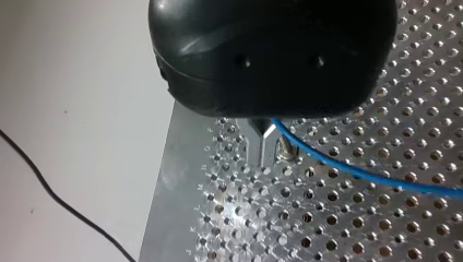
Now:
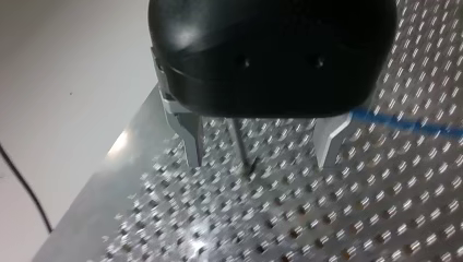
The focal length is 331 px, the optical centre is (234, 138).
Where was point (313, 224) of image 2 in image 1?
[372, 185]
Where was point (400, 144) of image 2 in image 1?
[428, 88]
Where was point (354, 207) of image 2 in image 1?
[404, 160]
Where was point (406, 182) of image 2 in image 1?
[445, 123]
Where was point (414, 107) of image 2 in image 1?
[431, 48]
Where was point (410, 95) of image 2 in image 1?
[423, 37]
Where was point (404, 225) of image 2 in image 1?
[454, 163]
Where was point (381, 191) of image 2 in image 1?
[424, 138]
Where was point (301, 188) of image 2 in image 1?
[350, 156]
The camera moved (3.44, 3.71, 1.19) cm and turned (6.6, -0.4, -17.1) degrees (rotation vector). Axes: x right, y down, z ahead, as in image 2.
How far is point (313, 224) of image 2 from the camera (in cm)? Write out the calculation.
Match in image 1: (372, 185)
Lens distortion: small
Corrected for the turn = (372, 185) rotated by (-6.6, 0.4, 17.1) degrees = (353, 265)
Parallax in y = 265 − 224 = 41 px
Pixels from centre = 265 − 138 = 127 px
Depth = (focal length × move down − pixels from centre × move ahead) / parallax = (331 × 3.71 − 127 × 1.19) / 41 = (1228.01 − 151.13) / 41 = 1076.88 / 41 = 26.3 cm
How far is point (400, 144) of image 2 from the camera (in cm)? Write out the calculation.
Match in image 1: (428, 88)
Lens distortion: small
Corrected for the turn = (428, 88) rotated by (-6.6, 0.4, 17.1) degrees = (431, 185)
Parallax in y = 185 − 144 = 41 px
Pixels from centre = 185 − 138 = 47 px
Depth = (focal length × move down − pixels from centre × move ahead) / parallax = (331 × 3.71 − 47 × 1.19) / 41 = (1228.01 − 55.93) / 41 = 1172.08 / 41 = 28.6 cm
